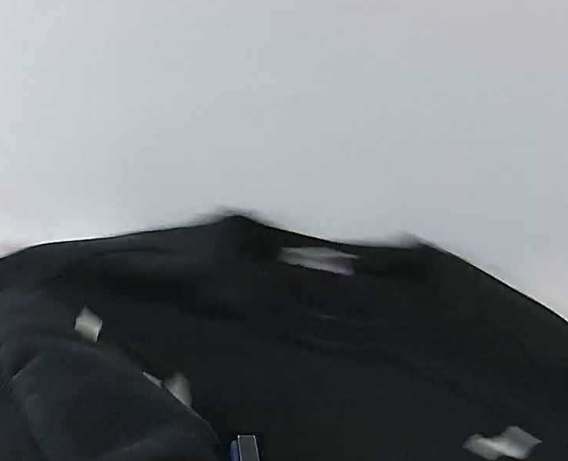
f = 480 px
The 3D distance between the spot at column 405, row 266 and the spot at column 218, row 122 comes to 19.3 centimeters.
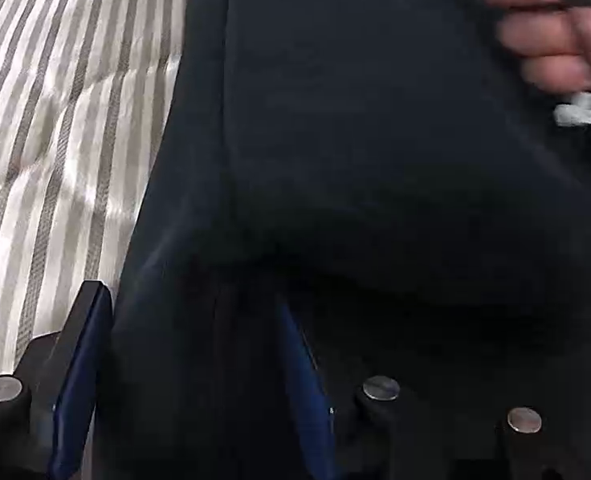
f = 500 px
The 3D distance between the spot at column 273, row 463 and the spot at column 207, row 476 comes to 1.5 centimeters.
